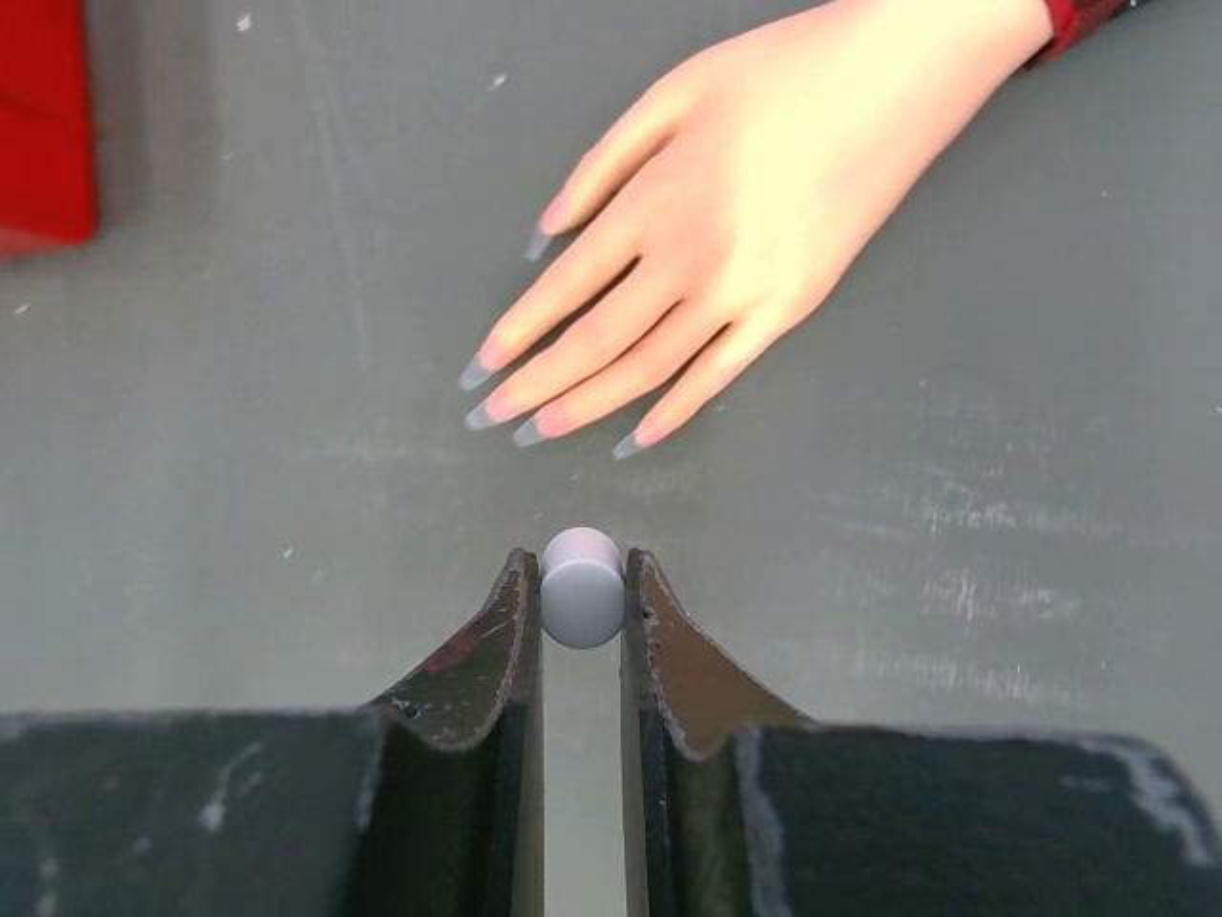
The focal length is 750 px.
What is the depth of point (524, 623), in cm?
10.6
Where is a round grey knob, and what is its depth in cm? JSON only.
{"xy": [581, 593], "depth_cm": 12.7}
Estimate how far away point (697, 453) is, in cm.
25.9
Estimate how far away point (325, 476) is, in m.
0.295
